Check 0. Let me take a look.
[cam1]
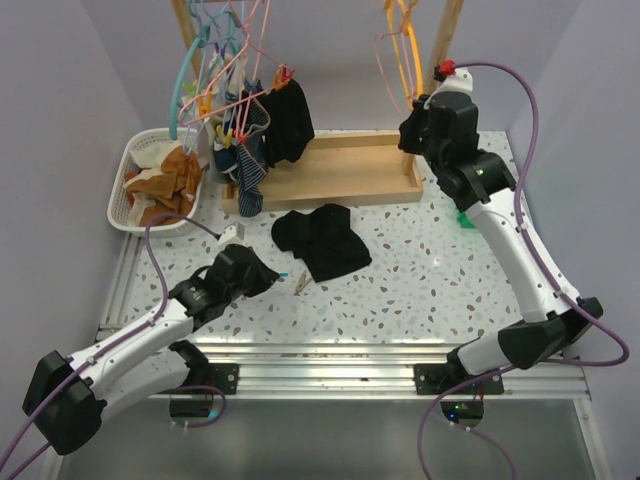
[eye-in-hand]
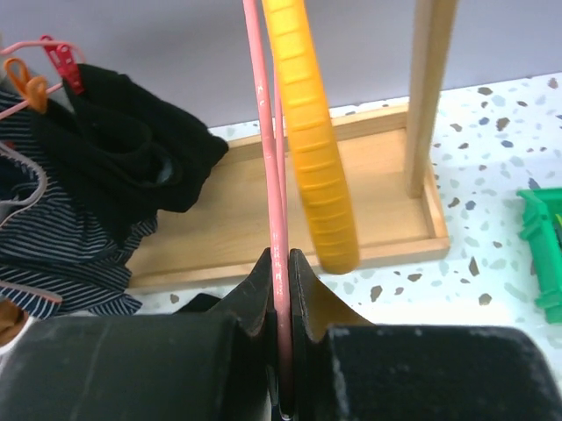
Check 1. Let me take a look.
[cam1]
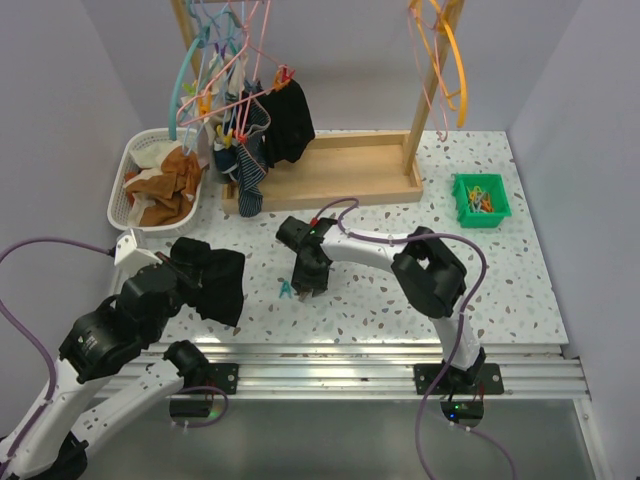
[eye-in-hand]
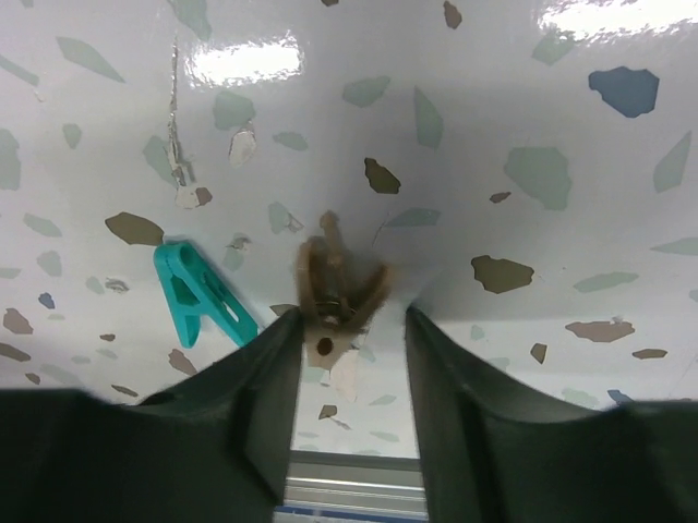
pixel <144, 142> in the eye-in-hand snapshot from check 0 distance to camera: 15.3 in.
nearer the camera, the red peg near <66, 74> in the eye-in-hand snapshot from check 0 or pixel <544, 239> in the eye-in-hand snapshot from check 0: The red peg near <66, 74> in the eye-in-hand snapshot from check 0.
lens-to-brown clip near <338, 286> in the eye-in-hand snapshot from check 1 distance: 5.5 in.
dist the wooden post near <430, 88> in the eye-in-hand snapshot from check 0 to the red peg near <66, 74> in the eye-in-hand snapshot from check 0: 13.6 in.
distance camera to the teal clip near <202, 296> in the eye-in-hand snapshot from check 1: 5.6 in.
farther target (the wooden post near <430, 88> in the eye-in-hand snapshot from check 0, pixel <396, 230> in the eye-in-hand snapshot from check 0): Pixel <396, 230> in the eye-in-hand snapshot from check 0.
